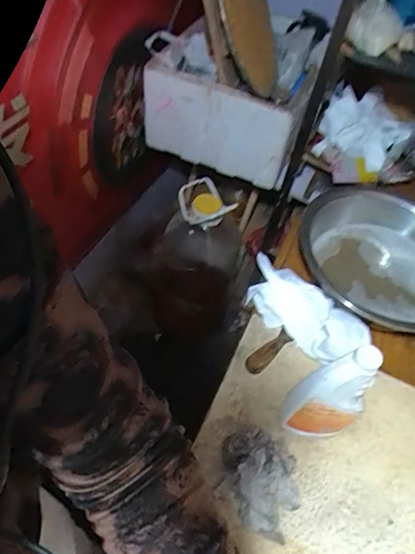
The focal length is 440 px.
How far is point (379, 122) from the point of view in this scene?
137.8 cm

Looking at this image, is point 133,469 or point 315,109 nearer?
point 133,469

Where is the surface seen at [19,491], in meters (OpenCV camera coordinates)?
(-0.166, 0.189, 0.386)

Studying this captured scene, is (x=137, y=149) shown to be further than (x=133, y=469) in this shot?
Yes

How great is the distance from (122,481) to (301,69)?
1320 mm

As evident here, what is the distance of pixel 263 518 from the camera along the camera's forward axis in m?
0.547

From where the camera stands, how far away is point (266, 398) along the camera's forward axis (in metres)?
0.672

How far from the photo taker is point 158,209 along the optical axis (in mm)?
1609

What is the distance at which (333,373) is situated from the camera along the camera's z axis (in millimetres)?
506

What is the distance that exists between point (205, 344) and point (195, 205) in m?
0.611

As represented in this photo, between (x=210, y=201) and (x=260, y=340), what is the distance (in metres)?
0.639

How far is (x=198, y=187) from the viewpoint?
130.7cm

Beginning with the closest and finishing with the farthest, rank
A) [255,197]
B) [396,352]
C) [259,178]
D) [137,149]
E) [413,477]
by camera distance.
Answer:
[413,477] < [396,352] < [259,178] < [137,149] < [255,197]

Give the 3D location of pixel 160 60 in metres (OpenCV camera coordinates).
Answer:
(-0.131, -0.602, 1.220)

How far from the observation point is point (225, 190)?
1.444 metres

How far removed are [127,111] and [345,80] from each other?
62.5cm

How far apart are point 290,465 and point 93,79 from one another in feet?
3.204

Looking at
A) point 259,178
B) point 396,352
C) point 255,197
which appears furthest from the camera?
point 255,197

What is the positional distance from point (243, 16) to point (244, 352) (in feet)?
2.815

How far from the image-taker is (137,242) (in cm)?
164.9

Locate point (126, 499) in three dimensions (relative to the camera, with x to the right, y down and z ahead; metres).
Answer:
(-0.056, 0.152, 0.301)

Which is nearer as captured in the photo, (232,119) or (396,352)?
(396,352)

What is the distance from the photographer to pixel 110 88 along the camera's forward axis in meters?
1.238
